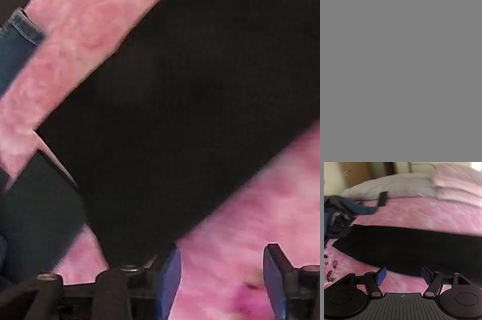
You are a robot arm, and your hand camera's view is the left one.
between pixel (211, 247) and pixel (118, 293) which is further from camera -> Pixel (211, 247) is more distant.
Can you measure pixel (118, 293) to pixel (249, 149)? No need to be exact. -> 19 centimetres or so.
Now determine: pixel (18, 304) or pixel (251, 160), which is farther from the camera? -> I think pixel (251, 160).
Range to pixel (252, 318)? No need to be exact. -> Pixel (252, 318) sits about 23 centimetres away.
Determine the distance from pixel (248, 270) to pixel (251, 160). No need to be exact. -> 8 centimetres
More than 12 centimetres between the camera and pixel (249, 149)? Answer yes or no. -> Yes
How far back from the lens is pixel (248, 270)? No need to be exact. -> About 24 centimetres from the camera.
